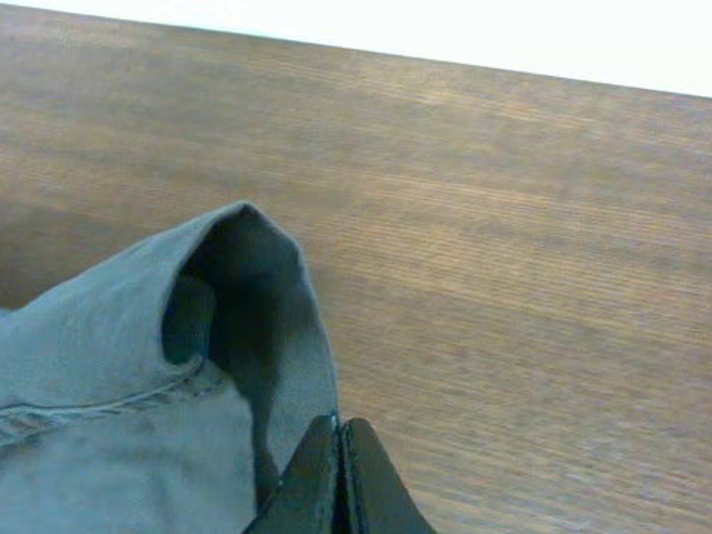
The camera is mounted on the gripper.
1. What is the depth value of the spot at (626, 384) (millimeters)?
Roughly 223 millimeters.
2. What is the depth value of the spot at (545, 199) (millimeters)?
Roughly 259 millimeters.
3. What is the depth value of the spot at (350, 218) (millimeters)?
Roughly 261 millimeters.
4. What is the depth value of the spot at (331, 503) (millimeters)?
Roughly 63 millimeters.
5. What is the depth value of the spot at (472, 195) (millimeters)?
Roughly 263 millimeters.
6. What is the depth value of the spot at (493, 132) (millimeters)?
Roughly 276 millimeters.
